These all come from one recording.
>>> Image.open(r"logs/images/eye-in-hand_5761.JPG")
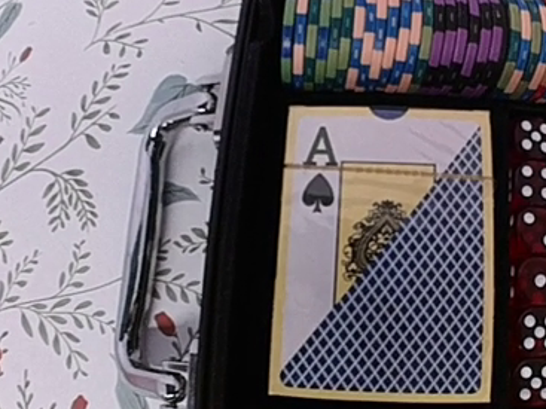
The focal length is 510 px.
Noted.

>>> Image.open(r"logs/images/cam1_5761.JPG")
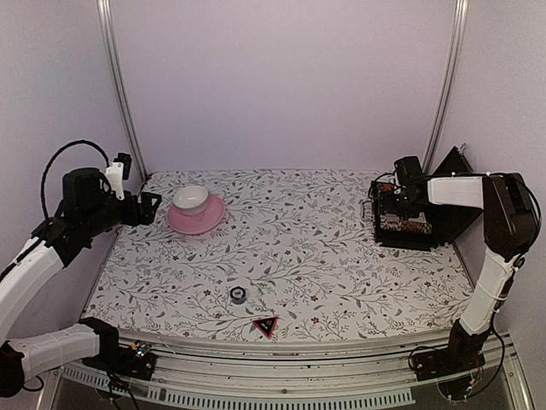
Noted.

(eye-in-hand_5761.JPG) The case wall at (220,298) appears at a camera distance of 5.6 inches.
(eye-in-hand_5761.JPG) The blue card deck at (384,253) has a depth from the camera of 5.6 inches.
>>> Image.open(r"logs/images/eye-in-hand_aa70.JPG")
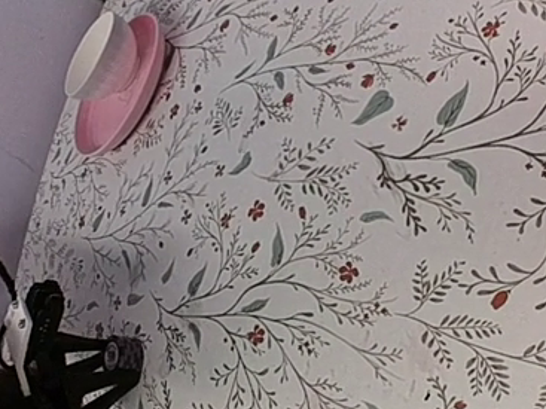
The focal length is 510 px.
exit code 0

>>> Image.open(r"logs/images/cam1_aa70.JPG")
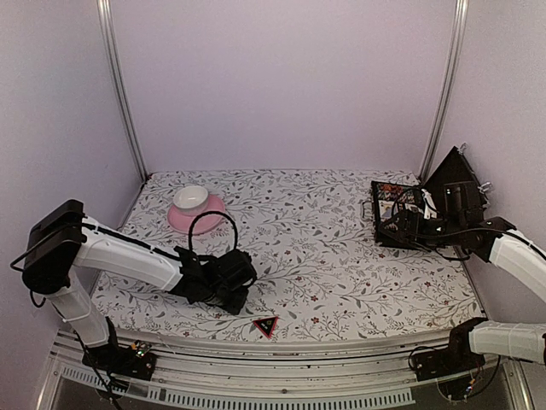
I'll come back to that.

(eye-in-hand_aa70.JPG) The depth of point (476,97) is 11.2 inches.
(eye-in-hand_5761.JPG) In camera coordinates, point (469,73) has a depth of 5.8 inches.
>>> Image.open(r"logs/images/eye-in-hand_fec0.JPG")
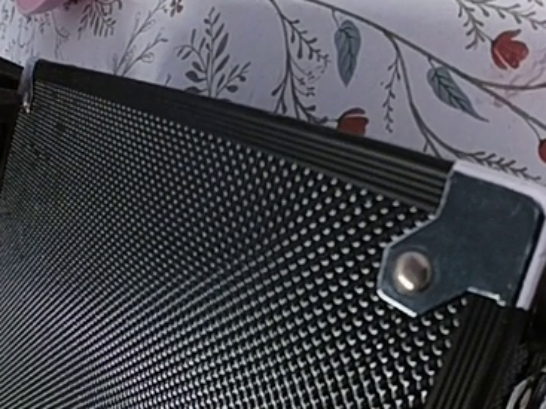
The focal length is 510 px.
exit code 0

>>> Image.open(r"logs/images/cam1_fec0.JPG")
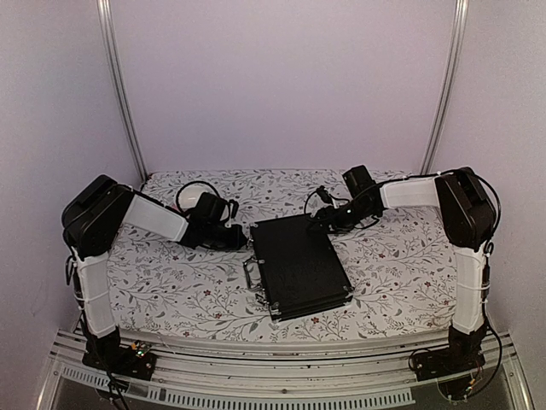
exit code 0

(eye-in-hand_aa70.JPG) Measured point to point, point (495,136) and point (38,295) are 13.5 inches apart.
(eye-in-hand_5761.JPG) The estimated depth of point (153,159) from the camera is 7.4 inches.
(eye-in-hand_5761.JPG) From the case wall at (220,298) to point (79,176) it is 3.7 inches.
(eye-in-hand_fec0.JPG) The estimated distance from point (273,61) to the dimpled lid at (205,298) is 4.4 inches.
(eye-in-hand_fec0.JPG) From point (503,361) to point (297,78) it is 5.2 inches.
